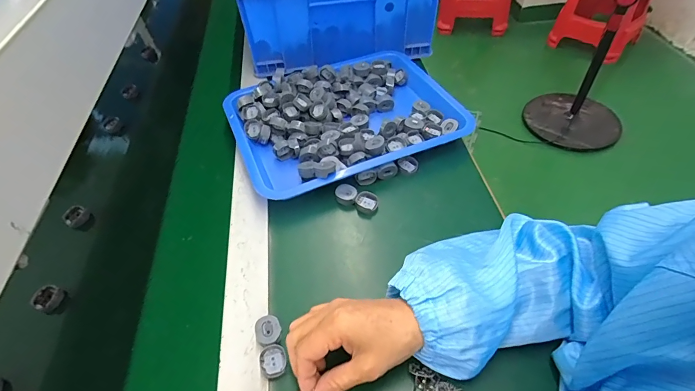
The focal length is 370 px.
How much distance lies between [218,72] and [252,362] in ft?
1.79

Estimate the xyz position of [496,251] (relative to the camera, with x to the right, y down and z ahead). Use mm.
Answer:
(147, 56, 370)

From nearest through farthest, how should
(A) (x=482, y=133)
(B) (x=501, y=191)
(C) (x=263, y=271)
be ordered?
(C) (x=263, y=271), (A) (x=482, y=133), (B) (x=501, y=191)

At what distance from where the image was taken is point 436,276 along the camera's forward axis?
0.34 meters

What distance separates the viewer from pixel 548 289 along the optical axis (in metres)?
0.34

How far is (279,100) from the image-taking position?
569 millimetres

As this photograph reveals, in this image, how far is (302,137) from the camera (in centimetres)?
54.6

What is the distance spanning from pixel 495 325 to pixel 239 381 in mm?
242

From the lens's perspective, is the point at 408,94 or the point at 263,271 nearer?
the point at 263,271

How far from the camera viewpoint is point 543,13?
2039mm

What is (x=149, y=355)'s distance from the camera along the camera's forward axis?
1.253ft

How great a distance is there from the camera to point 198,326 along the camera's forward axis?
0.41 metres

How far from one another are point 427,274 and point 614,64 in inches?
82.22

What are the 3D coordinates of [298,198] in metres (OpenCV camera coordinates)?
(-0.064, 0.004, 0.489)

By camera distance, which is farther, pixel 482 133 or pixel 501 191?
pixel 501 191

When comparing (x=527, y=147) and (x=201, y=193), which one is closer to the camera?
(x=201, y=193)

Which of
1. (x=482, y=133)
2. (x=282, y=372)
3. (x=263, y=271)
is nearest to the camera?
(x=282, y=372)

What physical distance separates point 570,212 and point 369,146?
155.3cm

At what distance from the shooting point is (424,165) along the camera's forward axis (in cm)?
52.7

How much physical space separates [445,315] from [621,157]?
1644mm

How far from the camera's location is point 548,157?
157.5 cm

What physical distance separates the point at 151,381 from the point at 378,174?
1.144 feet

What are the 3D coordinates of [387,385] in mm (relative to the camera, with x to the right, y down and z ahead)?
(37, 179, 352)
